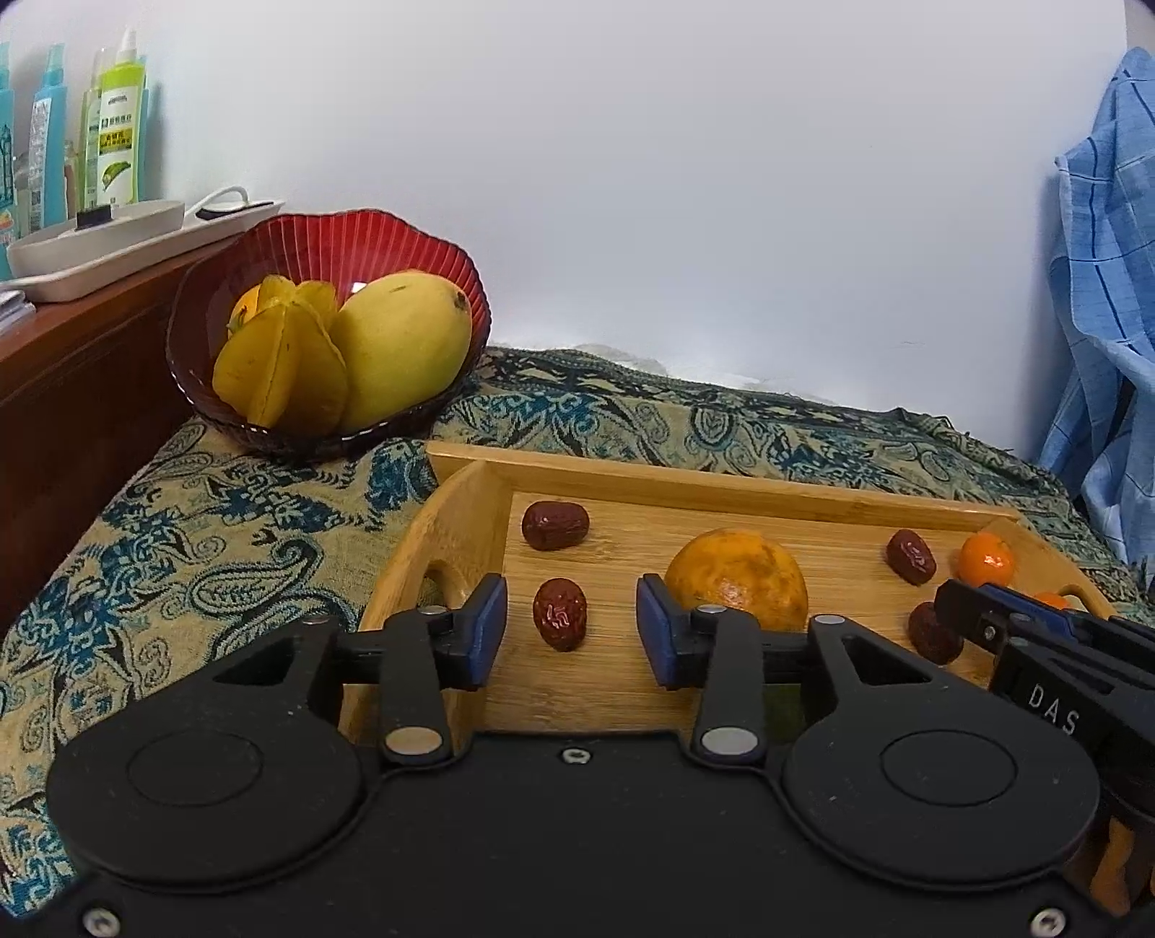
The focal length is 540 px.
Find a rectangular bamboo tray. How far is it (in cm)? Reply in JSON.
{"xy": [463, 535], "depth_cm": 20.2}
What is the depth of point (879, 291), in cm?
50.2
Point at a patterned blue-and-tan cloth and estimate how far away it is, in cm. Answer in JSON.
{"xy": [218, 545], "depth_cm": 21.4}
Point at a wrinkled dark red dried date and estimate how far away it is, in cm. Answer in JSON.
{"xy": [559, 604], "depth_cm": 18.4}
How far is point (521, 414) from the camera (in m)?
0.315
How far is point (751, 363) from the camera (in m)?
0.546
